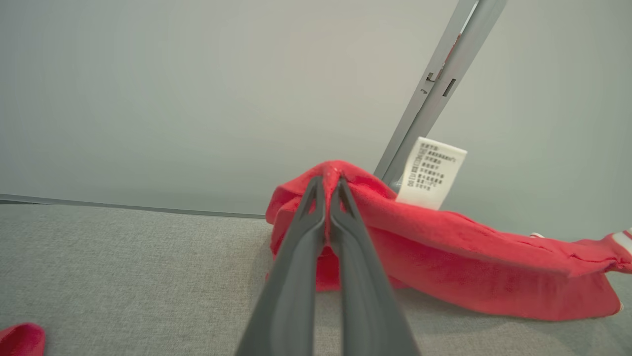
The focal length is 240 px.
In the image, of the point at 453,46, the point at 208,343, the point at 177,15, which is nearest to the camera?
the point at 208,343

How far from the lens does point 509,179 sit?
595 mm

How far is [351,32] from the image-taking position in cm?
37.3

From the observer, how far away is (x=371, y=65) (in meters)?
0.41

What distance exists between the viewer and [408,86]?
0.44 meters

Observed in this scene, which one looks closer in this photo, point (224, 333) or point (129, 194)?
point (224, 333)

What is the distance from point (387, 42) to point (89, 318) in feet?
1.55

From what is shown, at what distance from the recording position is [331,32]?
0.37m

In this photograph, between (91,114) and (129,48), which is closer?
(129,48)

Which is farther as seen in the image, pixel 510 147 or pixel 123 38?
pixel 510 147

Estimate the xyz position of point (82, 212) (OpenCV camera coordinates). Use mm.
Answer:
(-221, 40, 219)

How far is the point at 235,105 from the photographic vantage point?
432 mm

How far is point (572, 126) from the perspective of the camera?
50.1cm

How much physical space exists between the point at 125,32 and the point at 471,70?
571 mm

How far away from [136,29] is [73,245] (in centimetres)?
31.9

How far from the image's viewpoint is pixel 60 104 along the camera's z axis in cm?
40.0

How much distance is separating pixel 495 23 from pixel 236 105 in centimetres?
45.7

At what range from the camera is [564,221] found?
712 mm

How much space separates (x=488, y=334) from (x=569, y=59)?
1.664ft

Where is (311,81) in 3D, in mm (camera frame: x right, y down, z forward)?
(-7, -155, 416)

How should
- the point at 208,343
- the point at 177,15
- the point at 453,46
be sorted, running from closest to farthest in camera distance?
1. the point at 208,343
2. the point at 177,15
3. the point at 453,46

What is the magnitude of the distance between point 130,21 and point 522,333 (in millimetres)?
625

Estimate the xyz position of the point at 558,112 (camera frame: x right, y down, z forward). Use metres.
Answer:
(0.509, -0.121, 0.481)
